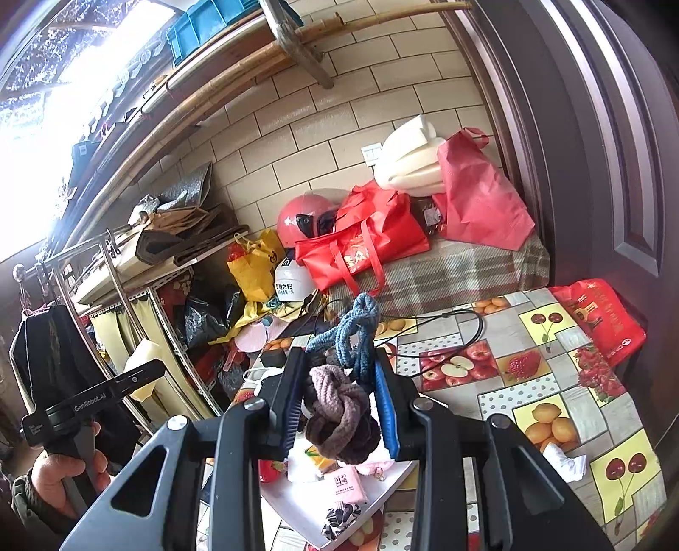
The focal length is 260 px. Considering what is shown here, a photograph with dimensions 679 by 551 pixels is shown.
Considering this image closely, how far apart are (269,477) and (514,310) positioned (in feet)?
2.10

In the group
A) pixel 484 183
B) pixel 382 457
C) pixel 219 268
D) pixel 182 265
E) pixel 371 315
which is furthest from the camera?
pixel 219 268

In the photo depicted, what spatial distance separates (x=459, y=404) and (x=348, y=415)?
0.40m

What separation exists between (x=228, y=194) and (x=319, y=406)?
1.26 meters

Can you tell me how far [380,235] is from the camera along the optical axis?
719 millimetres

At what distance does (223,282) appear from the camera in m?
1.17

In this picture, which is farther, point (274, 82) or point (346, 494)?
point (274, 82)

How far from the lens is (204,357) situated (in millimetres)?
1160

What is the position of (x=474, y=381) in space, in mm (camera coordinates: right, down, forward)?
(258, 178, 422)

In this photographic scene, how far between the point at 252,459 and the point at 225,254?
1.31m

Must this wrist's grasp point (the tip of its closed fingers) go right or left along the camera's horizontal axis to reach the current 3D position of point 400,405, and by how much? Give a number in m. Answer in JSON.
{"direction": "right", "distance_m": 0.018}

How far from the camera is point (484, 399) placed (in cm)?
37.8

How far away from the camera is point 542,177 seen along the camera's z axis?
54.0cm

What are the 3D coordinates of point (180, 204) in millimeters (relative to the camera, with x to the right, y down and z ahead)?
(-621, -328, 863)

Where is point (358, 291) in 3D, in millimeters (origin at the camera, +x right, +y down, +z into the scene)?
(64, 14, 788)

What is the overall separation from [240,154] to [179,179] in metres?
0.42

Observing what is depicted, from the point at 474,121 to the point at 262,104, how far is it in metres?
0.90

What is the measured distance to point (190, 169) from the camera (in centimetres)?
111.2

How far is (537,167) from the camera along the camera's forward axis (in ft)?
1.80

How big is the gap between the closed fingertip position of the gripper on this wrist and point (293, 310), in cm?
87.0

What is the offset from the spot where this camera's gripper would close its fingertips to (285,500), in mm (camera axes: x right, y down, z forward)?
(-86, 311, 185)

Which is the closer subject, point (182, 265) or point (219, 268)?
point (182, 265)

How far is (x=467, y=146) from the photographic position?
62.9cm

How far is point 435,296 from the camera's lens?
0.77 meters

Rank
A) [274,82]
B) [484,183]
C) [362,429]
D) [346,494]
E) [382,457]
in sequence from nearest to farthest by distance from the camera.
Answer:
[362,429], [346,494], [382,457], [484,183], [274,82]

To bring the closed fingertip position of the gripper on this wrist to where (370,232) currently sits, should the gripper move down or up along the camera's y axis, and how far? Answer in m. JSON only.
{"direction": "up", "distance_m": 0.191}

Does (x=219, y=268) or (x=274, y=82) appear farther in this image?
(x=219, y=268)
